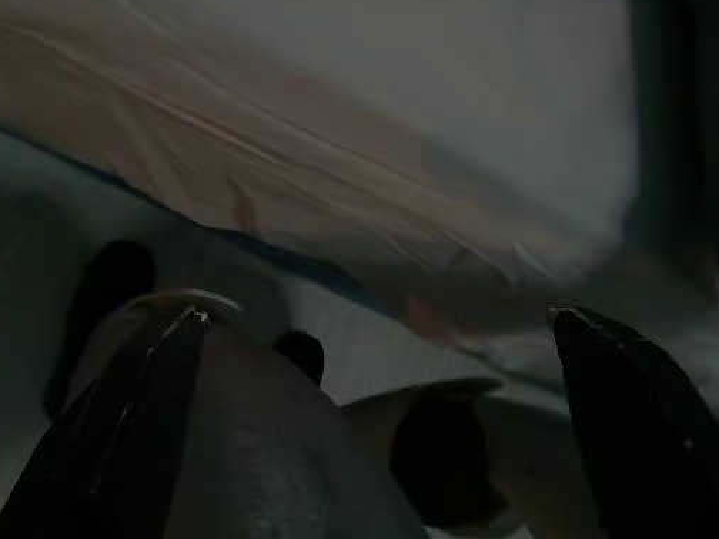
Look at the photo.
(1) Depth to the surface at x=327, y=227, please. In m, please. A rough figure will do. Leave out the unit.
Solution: 0.27
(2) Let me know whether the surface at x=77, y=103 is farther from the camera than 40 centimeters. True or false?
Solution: False
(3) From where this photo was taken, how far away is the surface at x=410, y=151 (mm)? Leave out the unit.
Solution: 215
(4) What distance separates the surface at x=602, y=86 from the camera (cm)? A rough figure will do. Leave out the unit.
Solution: 24
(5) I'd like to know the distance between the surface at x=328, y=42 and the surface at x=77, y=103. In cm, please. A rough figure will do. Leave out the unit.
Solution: 12
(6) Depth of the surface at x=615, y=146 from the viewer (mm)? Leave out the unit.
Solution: 238
